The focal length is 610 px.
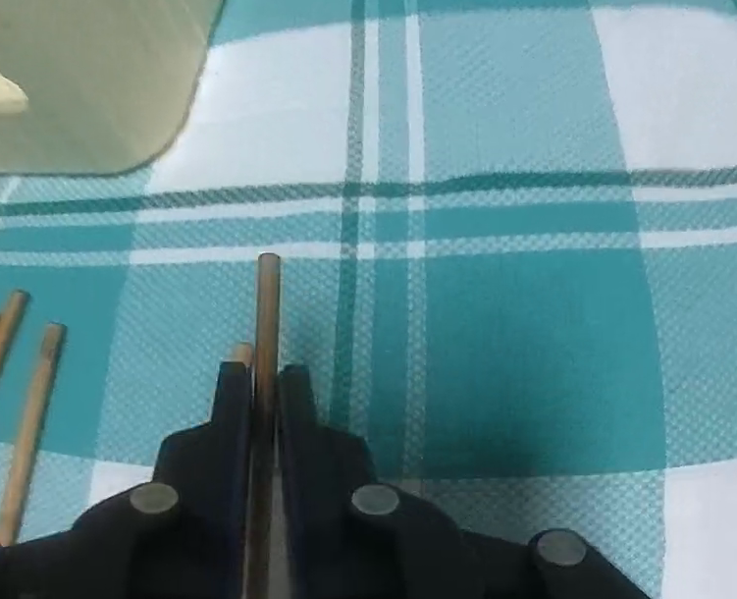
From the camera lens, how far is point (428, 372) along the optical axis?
176mm

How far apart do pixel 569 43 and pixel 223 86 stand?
0.140 metres

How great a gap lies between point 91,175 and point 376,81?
4.64 inches

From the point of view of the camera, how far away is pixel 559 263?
18.3 cm

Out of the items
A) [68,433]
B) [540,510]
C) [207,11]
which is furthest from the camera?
[207,11]

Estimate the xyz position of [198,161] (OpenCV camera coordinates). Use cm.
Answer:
(-6.2, -5.1, 21.2)

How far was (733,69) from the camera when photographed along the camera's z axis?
0.654 ft

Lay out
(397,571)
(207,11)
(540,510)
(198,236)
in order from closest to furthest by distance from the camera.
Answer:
(397,571), (540,510), (198,236), (207,11)

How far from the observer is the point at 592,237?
18.4cm

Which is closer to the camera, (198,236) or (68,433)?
(68,433)

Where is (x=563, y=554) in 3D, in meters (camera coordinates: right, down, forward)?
(0.027, 0.034, 0.072)

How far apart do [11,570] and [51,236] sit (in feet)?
0.583

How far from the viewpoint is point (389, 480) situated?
16.6 cm

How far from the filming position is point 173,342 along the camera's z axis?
188 millimetres

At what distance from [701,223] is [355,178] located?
0.121m

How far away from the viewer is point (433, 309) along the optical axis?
0.600 feet

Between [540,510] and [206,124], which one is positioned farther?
[206,124]

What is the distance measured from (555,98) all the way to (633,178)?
0.041 metres

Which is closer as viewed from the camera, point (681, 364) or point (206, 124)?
point (681, 364)

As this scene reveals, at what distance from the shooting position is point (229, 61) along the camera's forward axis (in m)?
0.229

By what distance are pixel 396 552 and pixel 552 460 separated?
0.335 ft

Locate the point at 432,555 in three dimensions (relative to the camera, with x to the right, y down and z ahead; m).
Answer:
(0.009, 0.033, 0.073)

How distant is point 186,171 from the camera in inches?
8.31
